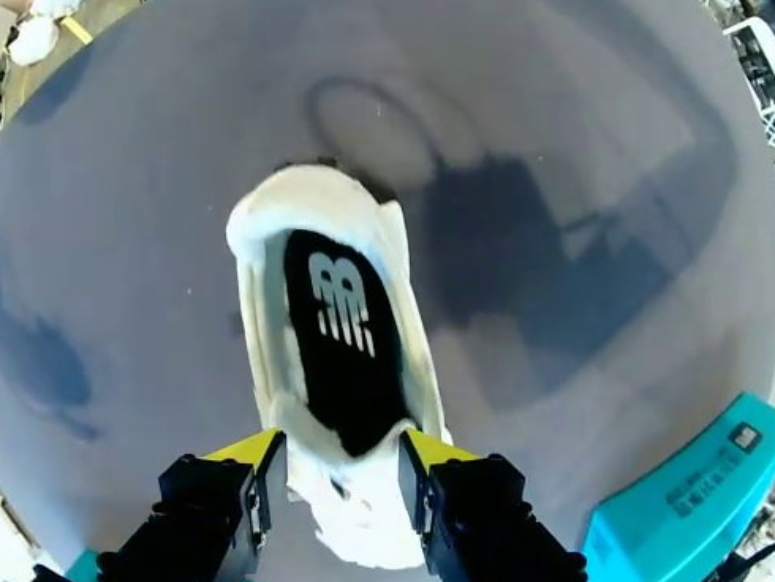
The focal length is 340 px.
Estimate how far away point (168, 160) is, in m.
0.21
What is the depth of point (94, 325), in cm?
23.8
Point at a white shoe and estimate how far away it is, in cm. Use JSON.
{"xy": [334, 328], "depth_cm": 18.1}
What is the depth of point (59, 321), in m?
0.24
